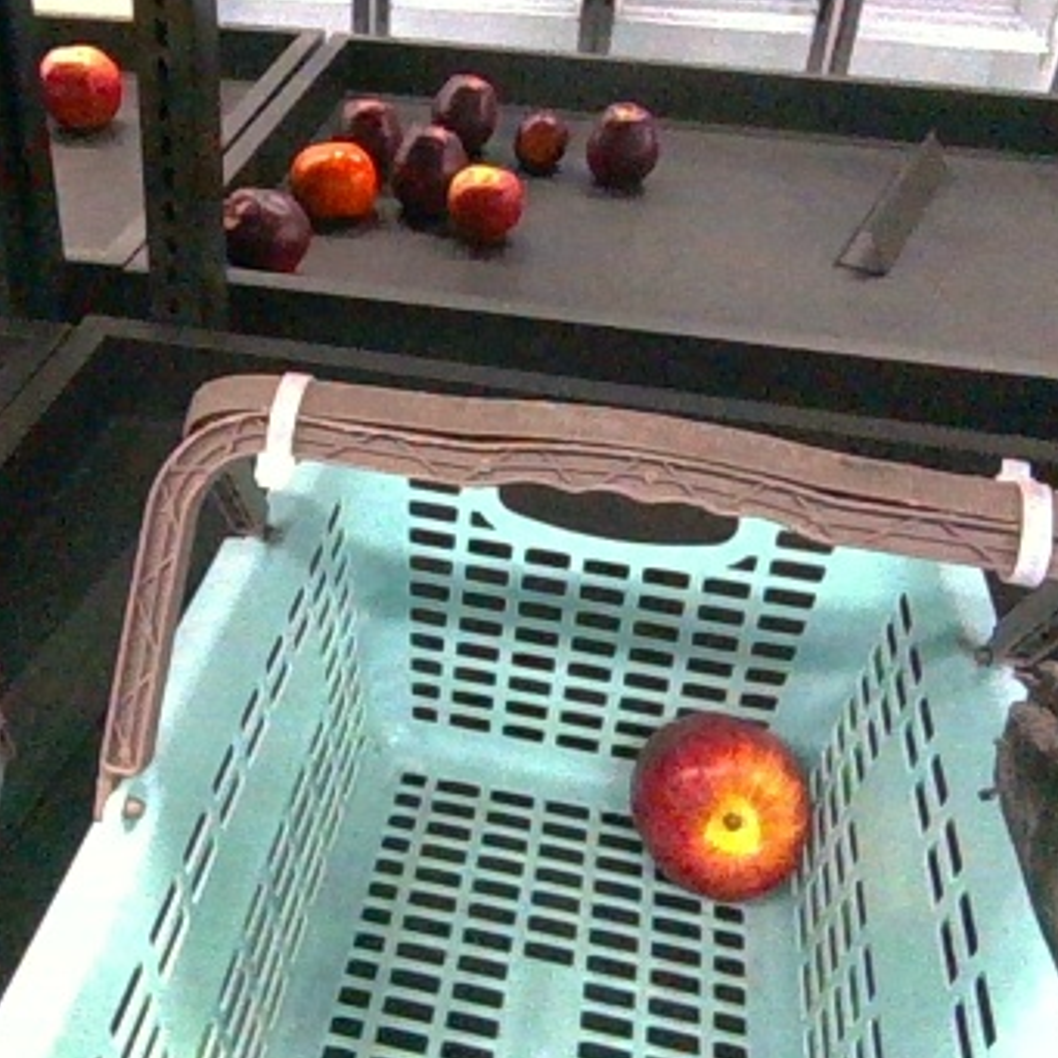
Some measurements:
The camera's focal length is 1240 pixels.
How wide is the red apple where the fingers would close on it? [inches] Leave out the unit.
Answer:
3.0
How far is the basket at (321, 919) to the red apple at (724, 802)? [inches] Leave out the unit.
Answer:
7.2
